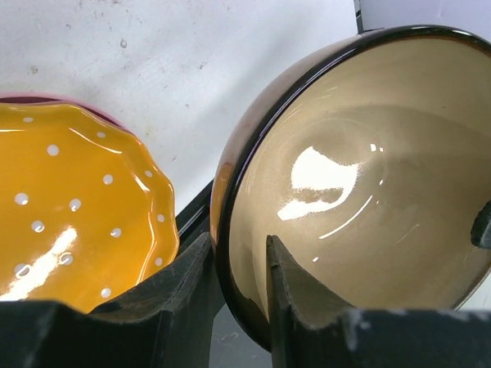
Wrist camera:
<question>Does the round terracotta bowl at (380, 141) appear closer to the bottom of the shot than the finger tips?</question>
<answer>no</answer>
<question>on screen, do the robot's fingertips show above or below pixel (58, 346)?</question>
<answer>above</answer>
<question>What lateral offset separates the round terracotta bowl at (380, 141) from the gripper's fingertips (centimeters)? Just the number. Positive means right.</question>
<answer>6.1</answer>
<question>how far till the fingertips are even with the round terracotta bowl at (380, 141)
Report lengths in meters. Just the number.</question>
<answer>0.039</answer>
